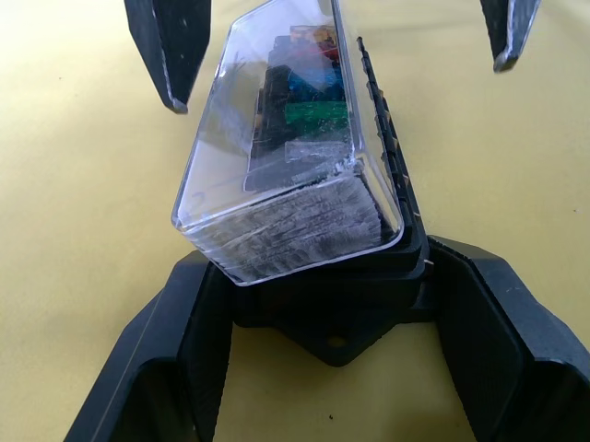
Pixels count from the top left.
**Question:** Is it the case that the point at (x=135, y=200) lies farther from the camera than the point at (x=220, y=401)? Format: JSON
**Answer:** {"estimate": true}

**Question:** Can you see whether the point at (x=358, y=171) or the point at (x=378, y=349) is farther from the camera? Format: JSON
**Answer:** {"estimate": "point at (x=378, y=349)"}

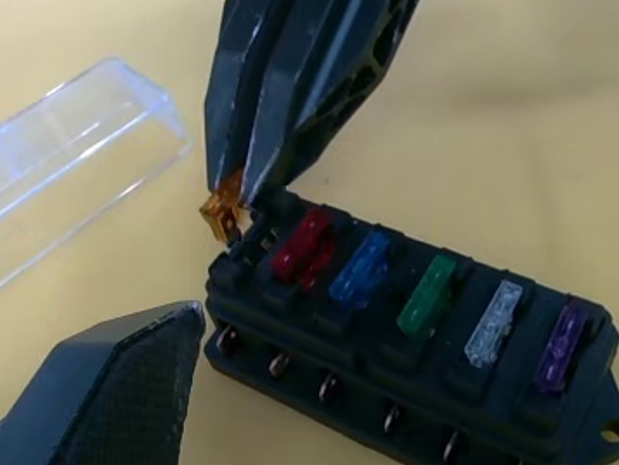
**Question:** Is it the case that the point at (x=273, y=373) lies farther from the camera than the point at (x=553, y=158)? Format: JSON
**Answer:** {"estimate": false}

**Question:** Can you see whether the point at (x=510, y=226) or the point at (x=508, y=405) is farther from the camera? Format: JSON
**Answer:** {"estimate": "point at (x=510, y=226)"}

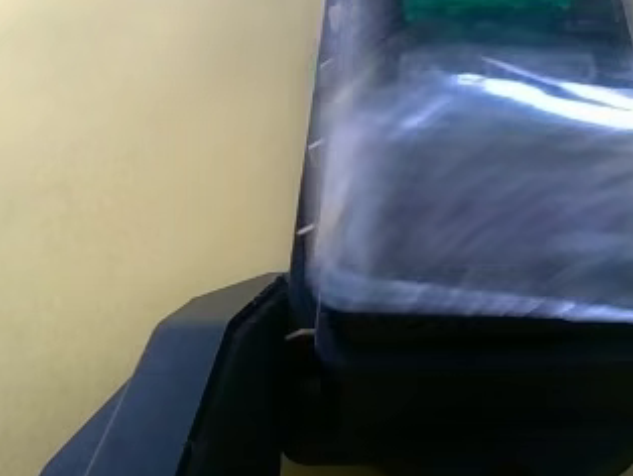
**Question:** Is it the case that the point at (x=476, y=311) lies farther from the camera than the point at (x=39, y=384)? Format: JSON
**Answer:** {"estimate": false}

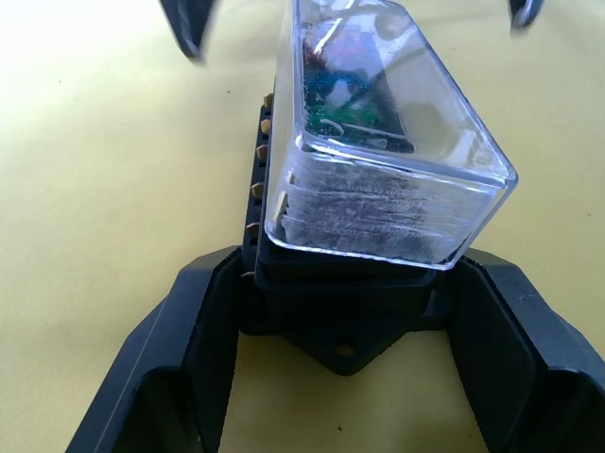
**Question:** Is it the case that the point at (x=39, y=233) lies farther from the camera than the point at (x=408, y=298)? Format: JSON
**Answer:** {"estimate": true}

